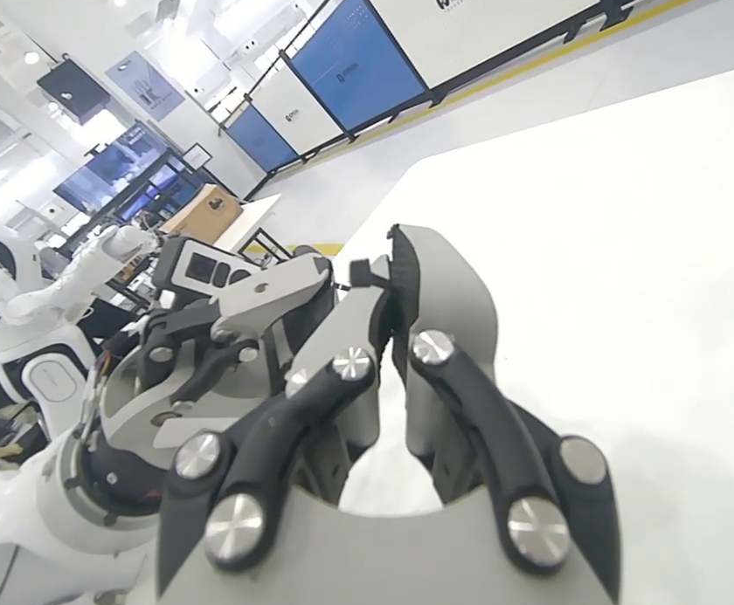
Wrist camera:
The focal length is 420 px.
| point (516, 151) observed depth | 17.6 in |
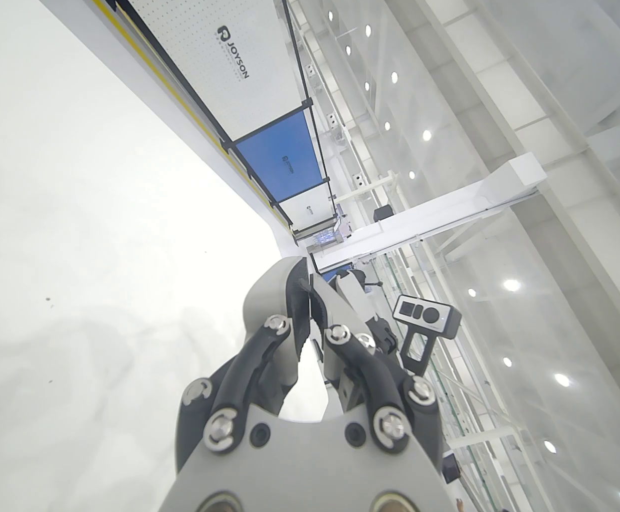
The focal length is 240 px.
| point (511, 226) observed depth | 113.8 in |
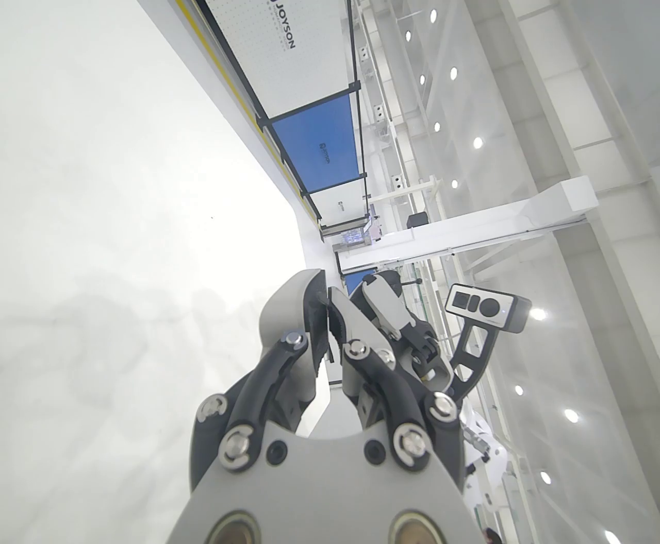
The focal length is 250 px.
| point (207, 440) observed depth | 2.6 in |
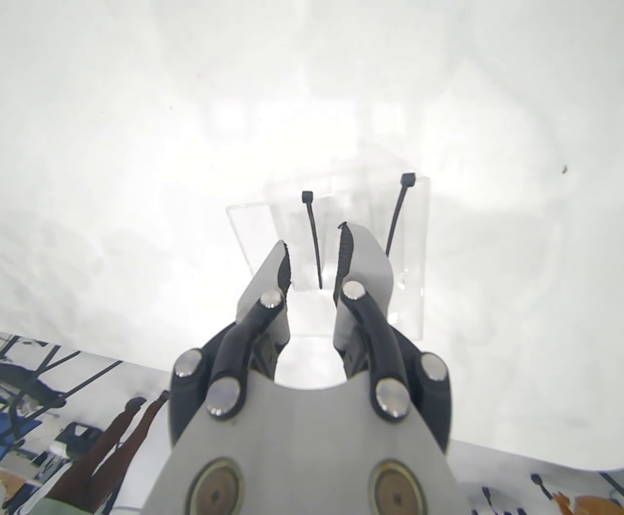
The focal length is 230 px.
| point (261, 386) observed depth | 2.4 in |
